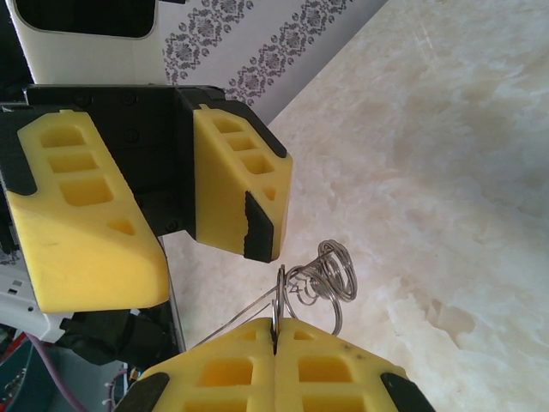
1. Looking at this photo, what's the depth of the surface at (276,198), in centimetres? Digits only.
10.5
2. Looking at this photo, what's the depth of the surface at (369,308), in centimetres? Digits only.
33.4
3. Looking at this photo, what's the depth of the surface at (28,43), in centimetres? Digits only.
11.5
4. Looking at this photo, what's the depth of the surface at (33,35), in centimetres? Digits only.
11.4
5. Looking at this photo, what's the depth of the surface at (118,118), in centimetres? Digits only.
13.3
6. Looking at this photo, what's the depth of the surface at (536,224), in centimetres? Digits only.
28.2
